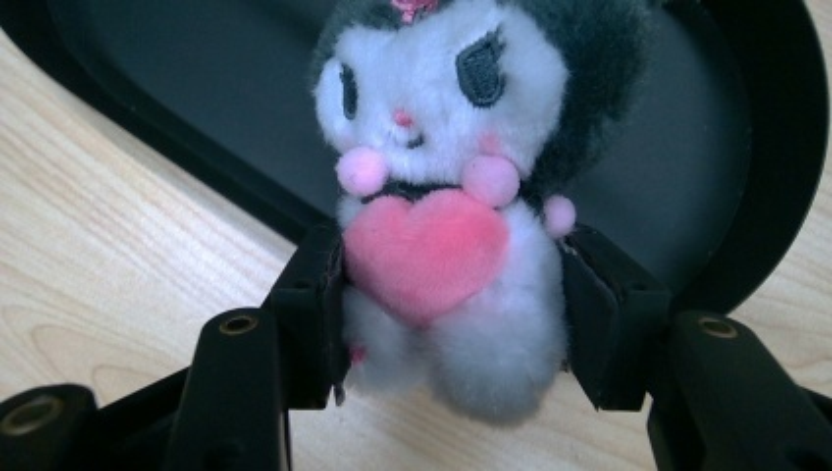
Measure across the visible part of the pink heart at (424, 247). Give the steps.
Physical size: about 2.5 cm
Opposite edges: (382, 303), (466, 194)
Apparent size = sqrt((466 - 382)^2 + (303 - 194)^2) = 138 px
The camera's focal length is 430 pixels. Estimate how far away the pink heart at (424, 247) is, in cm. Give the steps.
Distance = focal length * physical size / apparent size = 430 * 2.5 / 138 = 7.8 cm
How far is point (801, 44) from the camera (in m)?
0.13
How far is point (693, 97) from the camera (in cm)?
15.4
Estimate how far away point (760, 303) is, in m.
0.15
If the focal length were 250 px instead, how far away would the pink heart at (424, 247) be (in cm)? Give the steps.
Distance = focal length * physical size / apparent size = 250 * 2.5 / 138 = 4.5 cm
